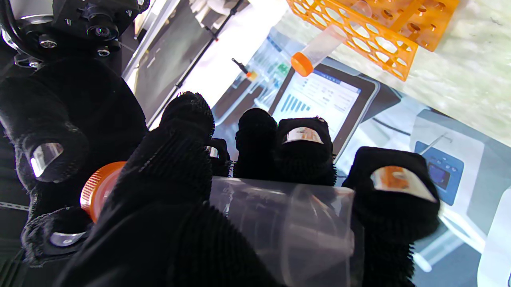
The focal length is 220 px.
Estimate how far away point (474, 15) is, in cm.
18.9
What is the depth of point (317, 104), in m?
0.795
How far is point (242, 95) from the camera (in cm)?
105.4
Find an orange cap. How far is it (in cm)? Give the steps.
Pixel: (300, 62)
Edges: (293, 55), (310, 73)
Size in pixels = √((310 − 293)² + (73 − 55)²) = 25 px
Real size ≈ 3.3 cm
Depth = focal length × real size ÷ size in pixels = 220 × 3.3 ÷ 25 = 29.0 cm
